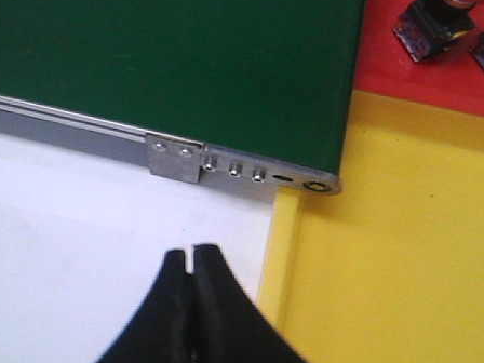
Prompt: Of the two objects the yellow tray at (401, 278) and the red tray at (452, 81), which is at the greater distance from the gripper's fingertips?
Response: The red tray

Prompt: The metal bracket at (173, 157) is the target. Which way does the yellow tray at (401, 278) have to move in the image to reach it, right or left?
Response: Left

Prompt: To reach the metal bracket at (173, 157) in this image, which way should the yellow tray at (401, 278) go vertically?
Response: Up

